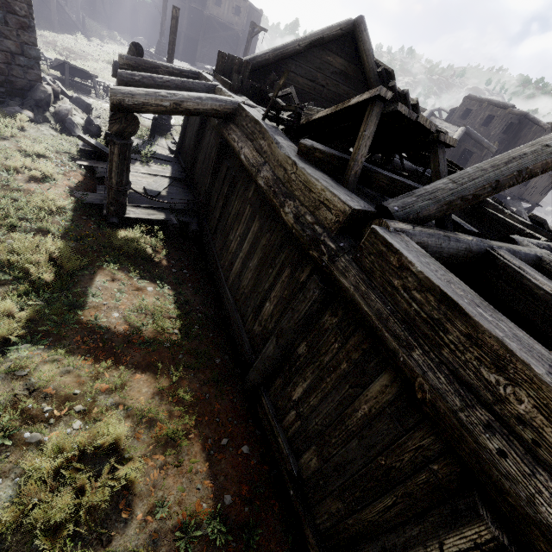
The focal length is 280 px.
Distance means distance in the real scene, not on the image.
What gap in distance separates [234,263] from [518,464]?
478 centimetres

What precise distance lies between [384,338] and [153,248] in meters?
5.79

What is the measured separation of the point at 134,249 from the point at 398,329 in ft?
18.5

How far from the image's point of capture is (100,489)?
281 centimetres

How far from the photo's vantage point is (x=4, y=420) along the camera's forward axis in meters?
2.95

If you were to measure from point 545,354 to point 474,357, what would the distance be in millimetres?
415

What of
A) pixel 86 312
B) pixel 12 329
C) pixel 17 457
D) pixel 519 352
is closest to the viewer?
pixel 519 352

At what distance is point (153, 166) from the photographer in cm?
937

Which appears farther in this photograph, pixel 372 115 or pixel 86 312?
pixel 86 312

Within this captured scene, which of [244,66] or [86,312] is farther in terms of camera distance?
[244,66]

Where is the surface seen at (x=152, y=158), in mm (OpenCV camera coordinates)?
(-4456, -4239, 9938)

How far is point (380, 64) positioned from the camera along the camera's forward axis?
9.69 metres

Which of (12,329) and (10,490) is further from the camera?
(12,329)

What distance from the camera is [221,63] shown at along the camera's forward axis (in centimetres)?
848

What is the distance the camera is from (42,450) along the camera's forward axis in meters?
2.97

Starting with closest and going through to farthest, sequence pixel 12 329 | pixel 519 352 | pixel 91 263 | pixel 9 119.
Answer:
pixel 519 352 → pixel 12 329 → pixel 91 263 → pixel 9 119

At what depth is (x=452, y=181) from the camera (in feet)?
10.5

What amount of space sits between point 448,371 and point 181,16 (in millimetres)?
51389

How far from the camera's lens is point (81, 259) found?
4.95m

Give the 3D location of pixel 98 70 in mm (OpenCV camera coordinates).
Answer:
(-12081, -14021, 18812)

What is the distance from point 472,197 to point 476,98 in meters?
31.1

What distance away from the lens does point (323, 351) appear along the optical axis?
324cm

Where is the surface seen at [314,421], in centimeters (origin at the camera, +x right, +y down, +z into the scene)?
(46, 173, 328)
